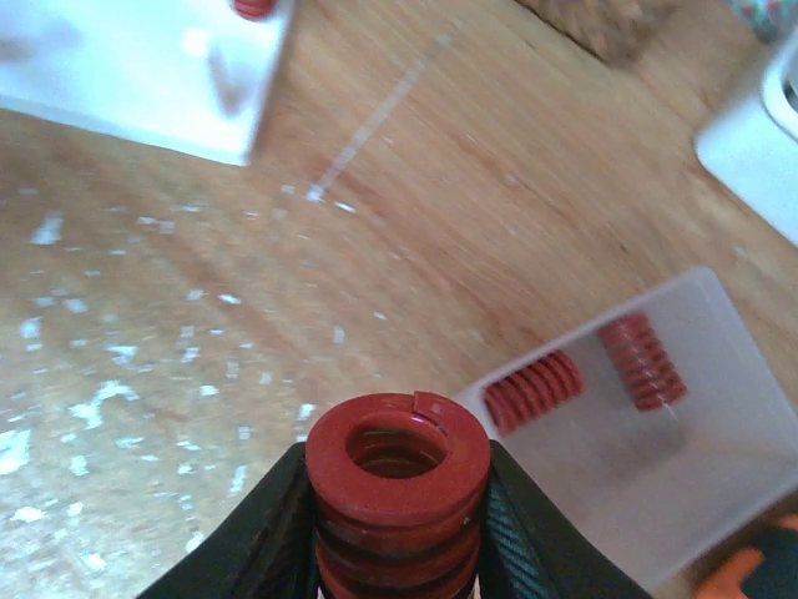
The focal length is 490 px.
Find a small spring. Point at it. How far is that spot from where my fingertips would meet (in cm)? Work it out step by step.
Where the fingertips would meet: pixel (399, 464), depth ~ 9.6 cm
Small spring: pixel (646, 371), depth ~ 27.1 cm
Ahead = object depth - fingertip depth = 27.1 - 9.6 = 17.5 cm
Right of the fingertips ~ 14.1 cm
Down from the fingertips ~ 0.9 cm
Straight-line distance = sqrt(ahead**2 + right**2 + down**2) = sqrt(17.5**2 + 14.1**2 + 0.9**2) = 22.5 cm
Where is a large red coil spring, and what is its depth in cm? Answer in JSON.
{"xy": [397, 462], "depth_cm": 8.7}
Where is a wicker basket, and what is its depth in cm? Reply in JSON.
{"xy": [611, 28], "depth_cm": 31.1}
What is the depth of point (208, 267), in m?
0.265
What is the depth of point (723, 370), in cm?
25.8
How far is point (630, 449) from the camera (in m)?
0.285
